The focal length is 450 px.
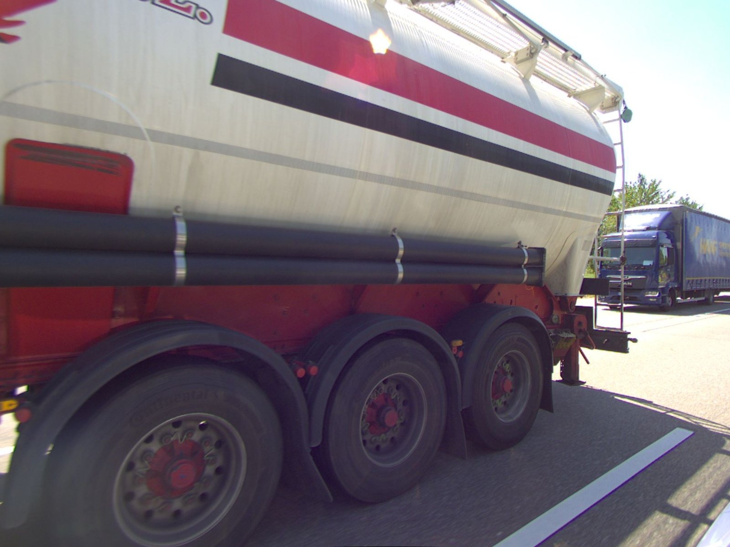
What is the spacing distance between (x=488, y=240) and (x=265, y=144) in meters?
2.31

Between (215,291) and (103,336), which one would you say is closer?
(103,336)

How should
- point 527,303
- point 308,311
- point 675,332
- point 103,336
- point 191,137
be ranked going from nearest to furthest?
point 191,137 → point 103,336 → point 308,311 → point 527,303 → point 675,332

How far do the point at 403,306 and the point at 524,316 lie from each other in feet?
5.08

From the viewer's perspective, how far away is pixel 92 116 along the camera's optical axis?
6.27ft

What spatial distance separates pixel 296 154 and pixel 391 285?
1.47 meters

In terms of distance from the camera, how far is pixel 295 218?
2.79 meters

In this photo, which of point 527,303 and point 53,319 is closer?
point 53,319

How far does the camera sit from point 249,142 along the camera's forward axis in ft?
7.59

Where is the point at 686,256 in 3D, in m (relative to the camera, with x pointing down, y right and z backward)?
(-0.63, 12.64, -17.14)

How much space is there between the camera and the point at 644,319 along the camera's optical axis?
12.7 meters

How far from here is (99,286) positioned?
7.54ft

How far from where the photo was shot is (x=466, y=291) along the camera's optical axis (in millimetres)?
4181

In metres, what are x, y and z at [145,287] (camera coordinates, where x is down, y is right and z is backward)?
(0.07, -1.17, -2.49)

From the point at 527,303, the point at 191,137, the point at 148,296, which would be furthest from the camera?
the point at 527,303

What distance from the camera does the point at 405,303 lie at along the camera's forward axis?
3733mm

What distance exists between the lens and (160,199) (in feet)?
7.56

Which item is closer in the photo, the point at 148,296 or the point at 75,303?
the point at 75,303

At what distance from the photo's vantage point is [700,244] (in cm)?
1762

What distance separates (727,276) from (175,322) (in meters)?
25.3

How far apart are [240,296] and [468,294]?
2.23m

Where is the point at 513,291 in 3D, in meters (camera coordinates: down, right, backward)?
(0.18, 1.56, -4.66)

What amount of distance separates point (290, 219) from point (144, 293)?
889 millimetres
